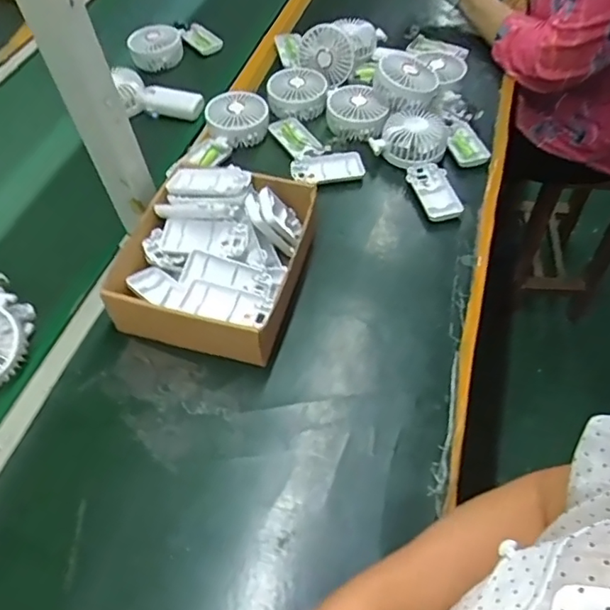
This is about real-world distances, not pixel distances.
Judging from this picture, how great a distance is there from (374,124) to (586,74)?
344 mm

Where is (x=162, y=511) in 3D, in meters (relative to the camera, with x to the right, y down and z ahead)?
(-0.128, 0.185, 0.483)

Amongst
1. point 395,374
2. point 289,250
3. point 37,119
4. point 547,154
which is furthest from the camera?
point 547,154

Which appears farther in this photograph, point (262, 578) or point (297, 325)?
point (297, 325)

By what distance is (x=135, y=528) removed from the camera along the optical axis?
47.5 centimetres

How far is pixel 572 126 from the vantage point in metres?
0.93

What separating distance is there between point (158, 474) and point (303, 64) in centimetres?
63.9

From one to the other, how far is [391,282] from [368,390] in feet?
0.51

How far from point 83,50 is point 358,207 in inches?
14.60

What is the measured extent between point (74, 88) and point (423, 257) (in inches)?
16.42

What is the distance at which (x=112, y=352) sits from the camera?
57.4 cm

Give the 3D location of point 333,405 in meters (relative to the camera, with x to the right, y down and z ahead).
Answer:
(0.028, 0.099, 0.533)

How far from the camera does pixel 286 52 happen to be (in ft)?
2.91

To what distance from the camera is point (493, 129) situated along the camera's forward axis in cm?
78.0

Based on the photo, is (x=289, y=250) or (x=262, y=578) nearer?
(x=262, y=578)

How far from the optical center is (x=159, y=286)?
587 millimetres

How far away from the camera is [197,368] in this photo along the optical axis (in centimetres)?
56.0

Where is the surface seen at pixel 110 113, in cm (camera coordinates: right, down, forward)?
(-19.3, -19.0, 53.4)

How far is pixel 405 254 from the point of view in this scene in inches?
26.02

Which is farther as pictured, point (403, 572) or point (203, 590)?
point (203, 590)

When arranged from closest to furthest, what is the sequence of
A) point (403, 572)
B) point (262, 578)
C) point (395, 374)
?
point (403, 572) < point (262, 578) < point (395, 374)

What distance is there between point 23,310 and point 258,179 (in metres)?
0.31

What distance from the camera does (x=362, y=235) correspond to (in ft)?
2.32
